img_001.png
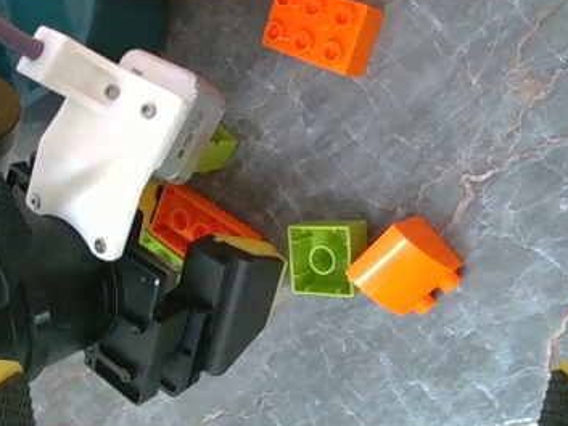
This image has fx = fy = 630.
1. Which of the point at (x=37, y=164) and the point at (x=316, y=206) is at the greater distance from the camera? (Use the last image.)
The point at (x=316, y=206).
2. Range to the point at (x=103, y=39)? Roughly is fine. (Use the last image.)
30 cm.
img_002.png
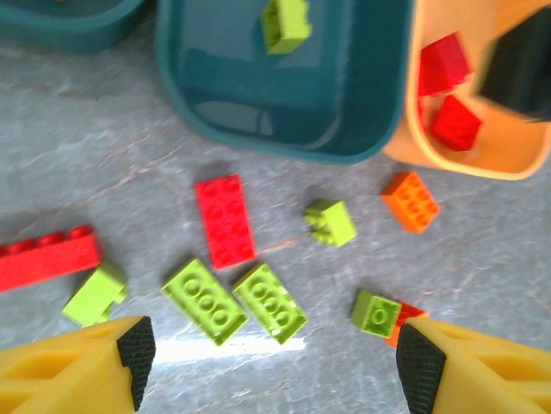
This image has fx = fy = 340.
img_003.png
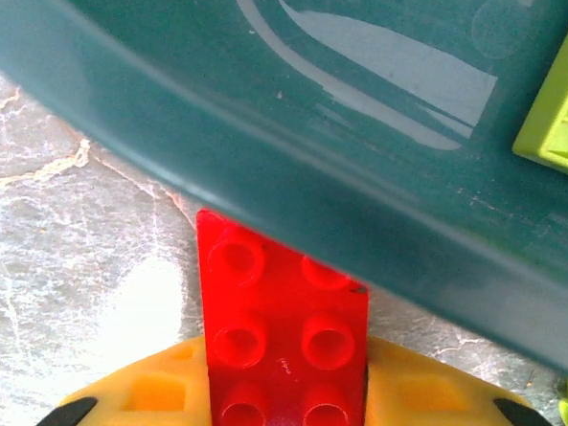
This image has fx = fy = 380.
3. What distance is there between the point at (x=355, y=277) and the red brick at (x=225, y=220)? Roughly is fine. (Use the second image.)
14 cm.
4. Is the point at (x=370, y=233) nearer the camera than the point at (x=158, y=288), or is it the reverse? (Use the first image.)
The point at (x=158, y=288).
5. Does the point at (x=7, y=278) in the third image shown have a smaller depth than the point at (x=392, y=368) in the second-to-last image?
Yes.
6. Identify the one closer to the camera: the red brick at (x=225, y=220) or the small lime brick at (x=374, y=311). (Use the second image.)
The red brick.
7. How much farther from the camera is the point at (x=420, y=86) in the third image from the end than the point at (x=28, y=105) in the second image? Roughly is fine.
6 cm.
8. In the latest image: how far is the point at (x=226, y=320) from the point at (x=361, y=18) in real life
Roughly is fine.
7 cm.
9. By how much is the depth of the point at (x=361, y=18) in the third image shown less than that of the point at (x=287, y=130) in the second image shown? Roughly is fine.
19 cm.
